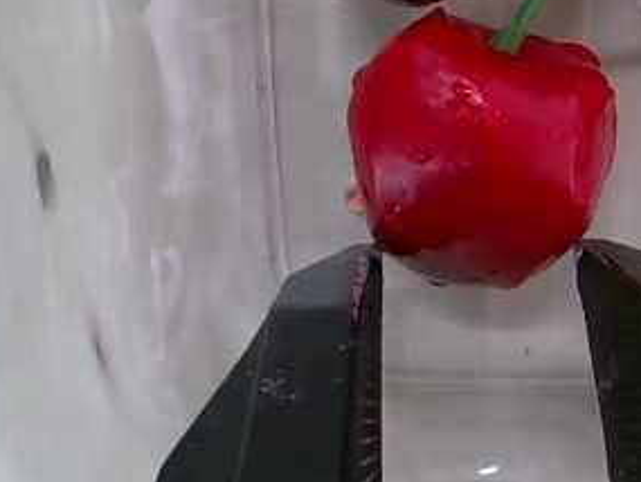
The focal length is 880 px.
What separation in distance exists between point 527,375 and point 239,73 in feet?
0.177

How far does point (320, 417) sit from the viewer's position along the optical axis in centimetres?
6.8

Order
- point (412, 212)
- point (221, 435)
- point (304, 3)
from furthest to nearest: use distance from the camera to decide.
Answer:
1. point (304, 3)
2. point (412, 212)
3. point (221, 435)

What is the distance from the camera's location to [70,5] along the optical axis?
0.115 m

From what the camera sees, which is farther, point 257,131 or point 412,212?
point 257,131

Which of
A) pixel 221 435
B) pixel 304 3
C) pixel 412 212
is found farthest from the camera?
pixel 304 3

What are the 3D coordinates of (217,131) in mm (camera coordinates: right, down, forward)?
(-13, -14, 118)

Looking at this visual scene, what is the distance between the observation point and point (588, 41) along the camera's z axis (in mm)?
106

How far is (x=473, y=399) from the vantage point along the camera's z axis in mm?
115

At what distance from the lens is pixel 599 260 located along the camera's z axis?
0.091 m

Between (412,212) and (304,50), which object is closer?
(412,212)

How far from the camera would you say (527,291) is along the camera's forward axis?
0.112 meters

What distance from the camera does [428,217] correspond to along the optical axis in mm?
89

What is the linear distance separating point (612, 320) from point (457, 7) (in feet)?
0.141

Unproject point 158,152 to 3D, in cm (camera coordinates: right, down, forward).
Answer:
(-2.1, -1.2, 11.9)

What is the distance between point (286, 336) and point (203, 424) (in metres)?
0.012

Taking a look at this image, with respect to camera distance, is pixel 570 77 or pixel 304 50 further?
pixel 304 50

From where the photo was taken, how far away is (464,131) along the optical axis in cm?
8.6

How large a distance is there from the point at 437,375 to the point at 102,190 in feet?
0.166

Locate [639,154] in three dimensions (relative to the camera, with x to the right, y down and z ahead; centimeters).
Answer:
(4.0, -1.1, 10.7)

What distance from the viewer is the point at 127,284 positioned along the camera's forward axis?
123mm
